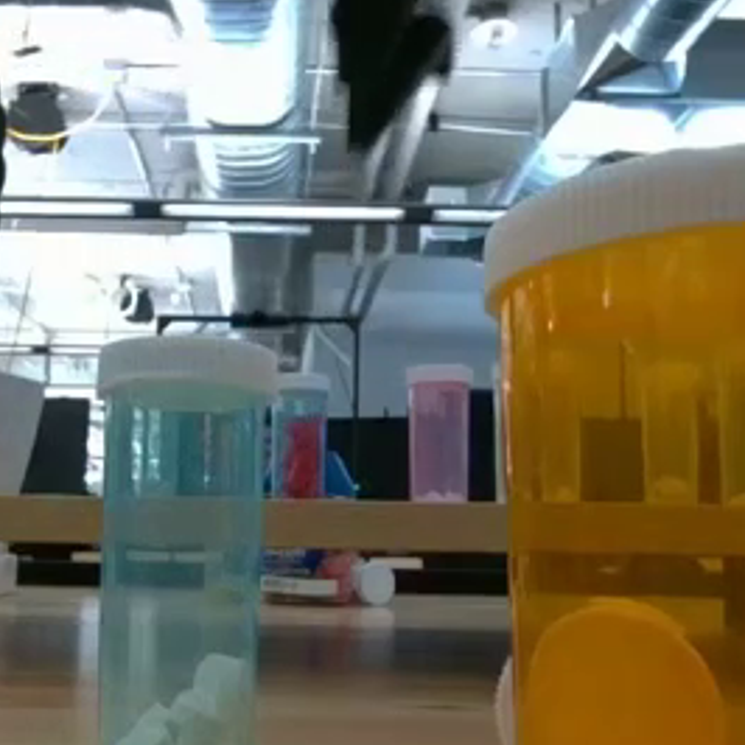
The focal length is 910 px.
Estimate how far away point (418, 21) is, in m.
0.418
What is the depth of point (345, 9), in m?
0.355
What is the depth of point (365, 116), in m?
0.407
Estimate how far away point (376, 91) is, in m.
0.409
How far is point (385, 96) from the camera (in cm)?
40.8
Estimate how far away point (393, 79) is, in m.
0.410
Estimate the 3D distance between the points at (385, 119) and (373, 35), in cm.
5.4
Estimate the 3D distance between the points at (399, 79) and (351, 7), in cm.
6.2
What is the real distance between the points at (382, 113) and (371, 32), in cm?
5.4
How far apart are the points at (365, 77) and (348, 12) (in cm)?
2.5
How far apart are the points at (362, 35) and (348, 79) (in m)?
0.017
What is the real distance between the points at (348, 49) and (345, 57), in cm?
0.3
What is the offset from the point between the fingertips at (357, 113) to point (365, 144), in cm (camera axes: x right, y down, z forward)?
0.6, 0.6, 2.2
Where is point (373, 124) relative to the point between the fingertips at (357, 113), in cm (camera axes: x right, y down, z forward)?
1.0, -0.3, 2.2
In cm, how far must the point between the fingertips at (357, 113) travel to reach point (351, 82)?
2.6
